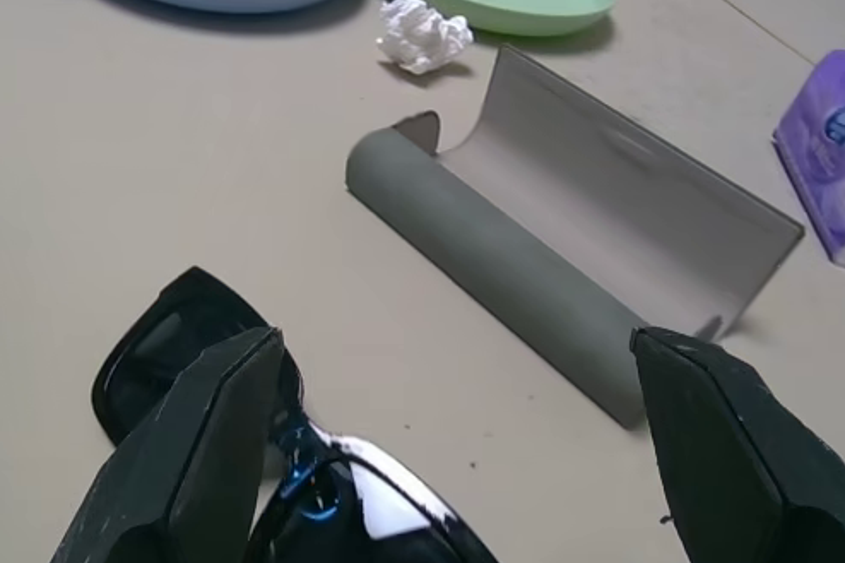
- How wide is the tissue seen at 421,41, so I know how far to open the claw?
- Approximately 1.9 inches
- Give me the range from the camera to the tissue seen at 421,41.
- Approximately 14.5 inches
